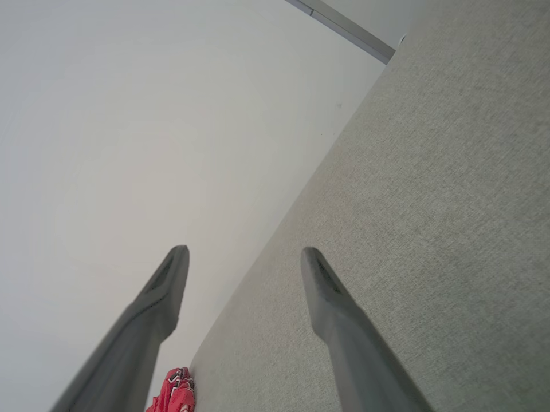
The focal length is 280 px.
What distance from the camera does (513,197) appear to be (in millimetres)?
156

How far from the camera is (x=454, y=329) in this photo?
0.153m

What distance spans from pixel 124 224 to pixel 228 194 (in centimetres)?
28.1

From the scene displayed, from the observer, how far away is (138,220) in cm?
68.0

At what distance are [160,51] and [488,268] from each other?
581 millimetres

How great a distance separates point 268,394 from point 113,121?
1.893ft

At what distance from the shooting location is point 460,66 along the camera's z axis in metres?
0.233

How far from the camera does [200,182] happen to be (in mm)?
648

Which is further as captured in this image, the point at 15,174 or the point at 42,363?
the point at 42,363

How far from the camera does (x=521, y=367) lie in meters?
0.123

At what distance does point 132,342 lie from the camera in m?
0.061

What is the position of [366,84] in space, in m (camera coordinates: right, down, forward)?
(0.173, -0.232, 0.579)

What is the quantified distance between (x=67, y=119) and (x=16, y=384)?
1152 mm

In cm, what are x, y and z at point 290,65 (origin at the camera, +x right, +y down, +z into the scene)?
(2.7, -26.1, 55.0)

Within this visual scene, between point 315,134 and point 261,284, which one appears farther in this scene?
point 315,134

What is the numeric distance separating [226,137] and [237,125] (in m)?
0.035

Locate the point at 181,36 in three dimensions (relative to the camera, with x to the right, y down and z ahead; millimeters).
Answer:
(-168, -305, 510)

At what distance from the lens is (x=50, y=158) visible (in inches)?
23.02

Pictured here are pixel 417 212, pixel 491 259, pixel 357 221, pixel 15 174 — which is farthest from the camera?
pixel 15 174

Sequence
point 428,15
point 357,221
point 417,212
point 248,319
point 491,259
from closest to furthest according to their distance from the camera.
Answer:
point 491,259, point 417,212, point 357,221, point 428,15, point 248,319

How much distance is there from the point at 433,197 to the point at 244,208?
52.2 cm

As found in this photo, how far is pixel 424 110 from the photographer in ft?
0.811

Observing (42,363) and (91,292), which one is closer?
(91,292)
